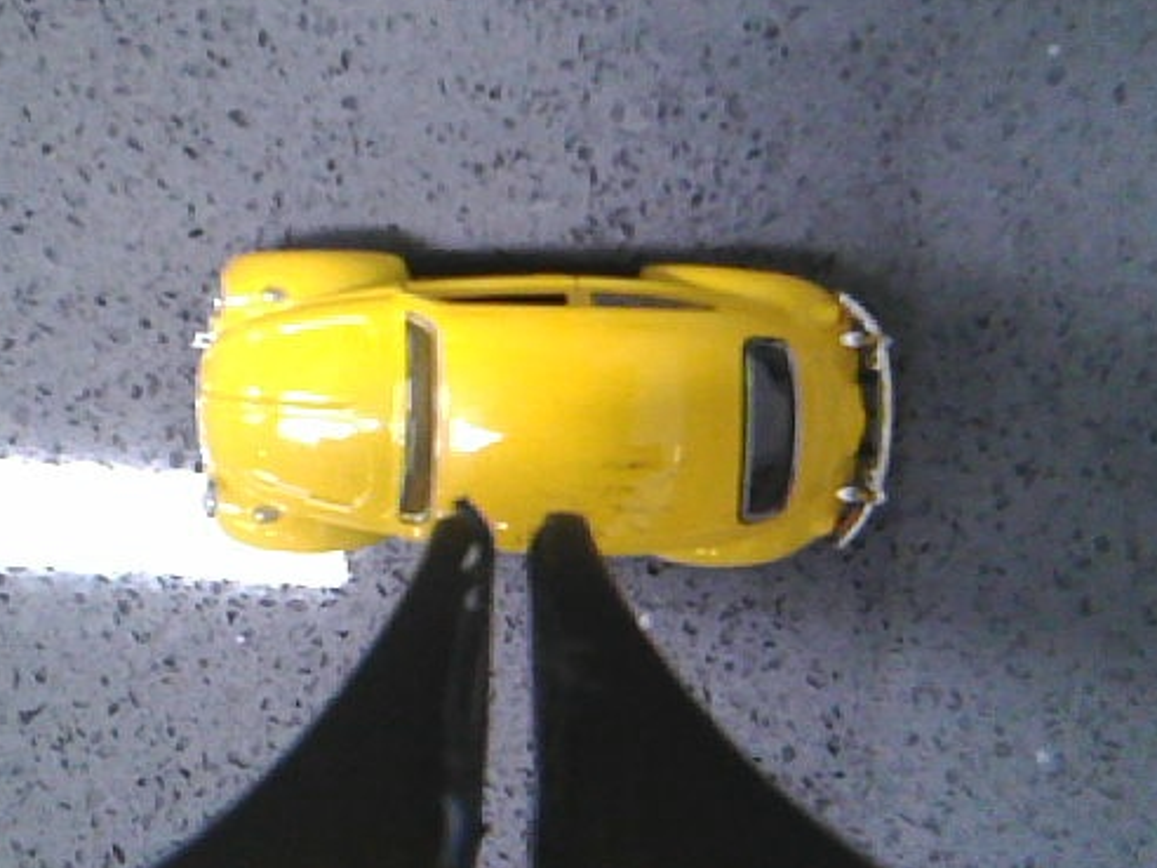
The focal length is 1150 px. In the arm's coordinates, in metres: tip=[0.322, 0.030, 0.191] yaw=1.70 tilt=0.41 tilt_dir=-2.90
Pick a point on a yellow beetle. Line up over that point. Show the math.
Yellow beetle: at (537, 426)
Going straight down, the gripper lands at: (523, 493)
Error right in the picture ≈ 0.004 m
Error up in the picture ≈ 0.014 m
Picture right, in the arm's axes = (cos(yaw), sin(yaw)) = (cos(1.70), sin(1.70)) = (-0.129, 0.992)
Picture up, in the arm's axes = (-sin(yaw), cos(yaw)) = (-0.992, -0.129)
Move = error right × picture right + error up × picture up = 0.004 × (-0.129, 0.992) + 0.014 × (-0.992, -0.129) = (-0.014, 0.002) m
New position = tip + move = (0.322, 0.030) + (-0.014, 0.002) = (0.308, 0.032) m
Length of the move = √((-0.014)² + 0.002²) = 0.014 m
Lined up already (within 0.02 m)? 0.014 < 0.02, so yes
